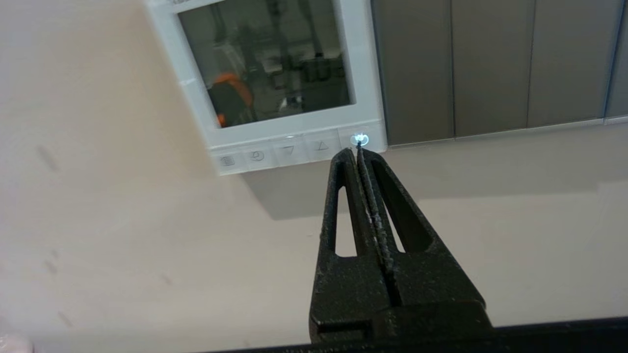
Q: Estimate the distance between the camera and the spot at pixel (x=484, y=238). Answer in cm.
A: 18.1 cm
Q: How far from the buttons near (x=290, y=149) is the end key near (x=359, y=139)? Answer in cm.
A: 3.2 cm
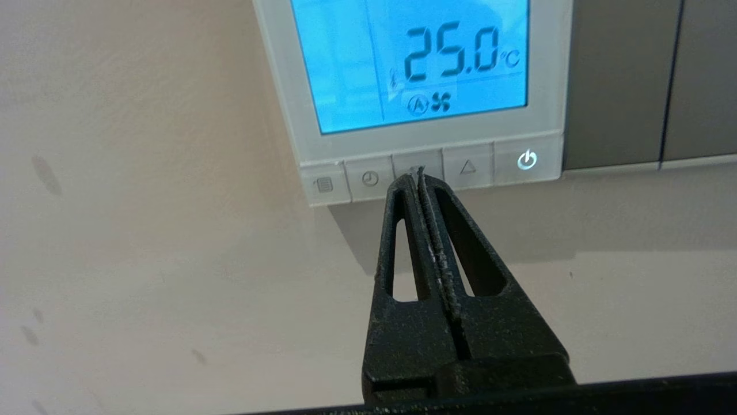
Q: Estimate the distance between the camera and the spot at pixel (x=67, y=234). Answer in cm.
A: 16.2 cm
Q: How far from the lit power key near (x=527, y=160) is the spot at pixel (x=242, y=190)? Answer in cm.
A: 10.4 cm
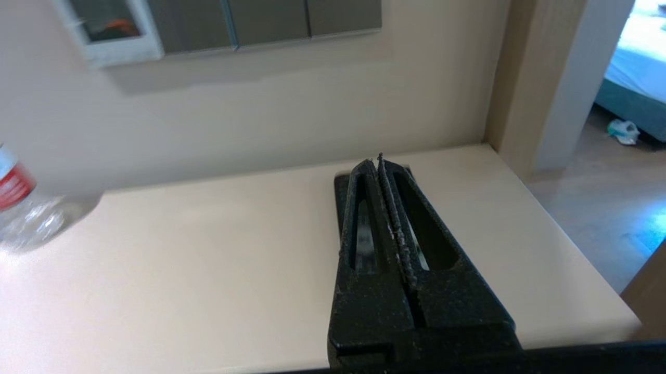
Q: Estimate the distance between the camera and the spot at pixel (x=189, y=17). Answer in cm.
A: 37.9 cm
Q: How far from the spot at pixel (x=1, y=198) is the spot at pixel (x=189, y=17)? Answer in cm.
A: 32.9 cm
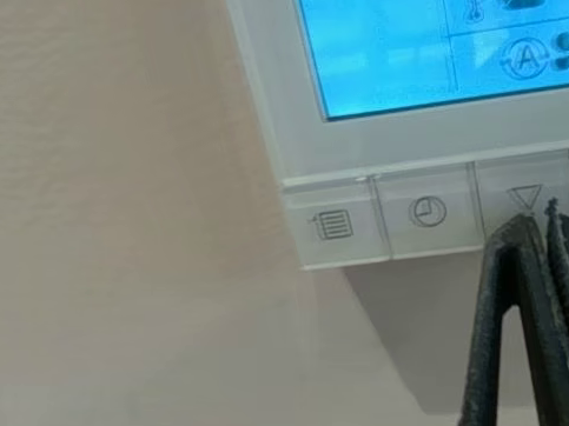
Q: Estimate the distance between the camera and the spot at pixel (x=90, y=366). Answer in cm.
A: 16.9 cm
Q: How far from the spot at pixel (x=306, y=407) is the spot at pixel (x=277, y=406)? Answer in cm.
A: 0.6 cm
